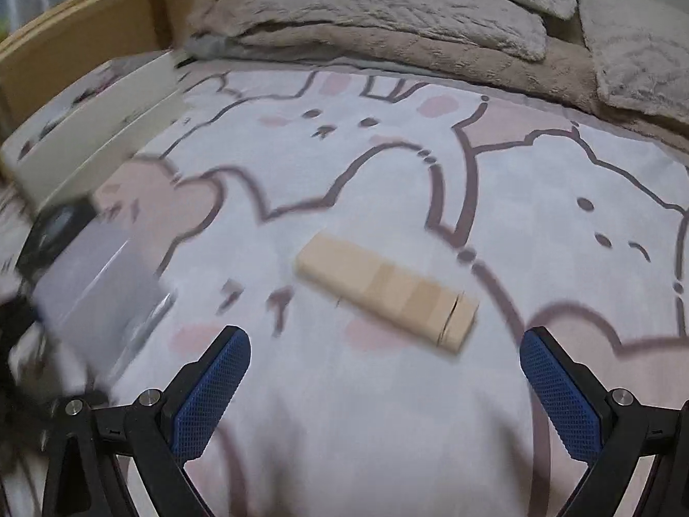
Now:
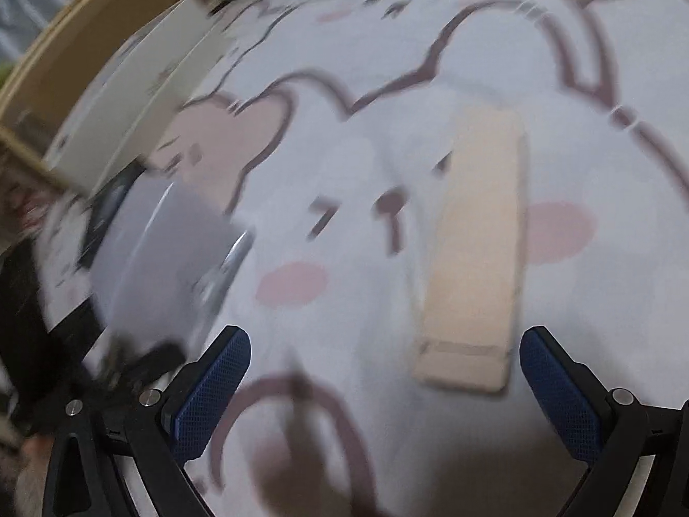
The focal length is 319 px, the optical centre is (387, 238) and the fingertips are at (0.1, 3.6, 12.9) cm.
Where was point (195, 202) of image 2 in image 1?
[133, 255]
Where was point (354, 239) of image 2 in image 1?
[250, 318]
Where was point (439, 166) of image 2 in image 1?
[319, 277]
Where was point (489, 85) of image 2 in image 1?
[371, 220]
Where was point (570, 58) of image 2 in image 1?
[442, 203]
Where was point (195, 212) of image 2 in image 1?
[132, 264]
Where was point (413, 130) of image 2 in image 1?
[307, 245]
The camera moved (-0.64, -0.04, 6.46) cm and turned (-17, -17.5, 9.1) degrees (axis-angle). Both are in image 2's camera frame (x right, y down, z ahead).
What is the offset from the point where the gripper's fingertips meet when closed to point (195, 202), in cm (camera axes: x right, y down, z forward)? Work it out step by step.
Match in image 1: (133, 255)
Lens distortion: too large to triangulate
Depth by eye ≈ 15.3 cm
Right of the camera ≈ -10.7 cm
Down from the camera ≈ -2.0 cm
Offset = (right, down, depth) − fingertips = (-10.7, -2.0, 15.3) − (0.1, 3.6, 12.9) = (-10.8, -5.6, 2.4) cm
Between the fingers? no
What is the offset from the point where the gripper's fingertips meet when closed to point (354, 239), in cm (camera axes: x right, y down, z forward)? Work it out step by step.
Match in image 1: (250, 318)
Lens distortion: too large to triangulate
Depth by eye ≈ 15.5 cm
Right of the camera = (x − centre x) × depth / focal length = (354 − 387) × 15.5 / 319 = -1.6 cm
Down from the camera = (y − centre y) × depth / focal length = (239 − 238) × 15.5 / 319 = 0.0 cm
Offset = (right, down, depth) − fingertips = (-1.6, 0.0, 15.5) − (0.1, 3.6, 12.9) = (-1.7, -3.6, 2.6) cm
Between the fingers? no
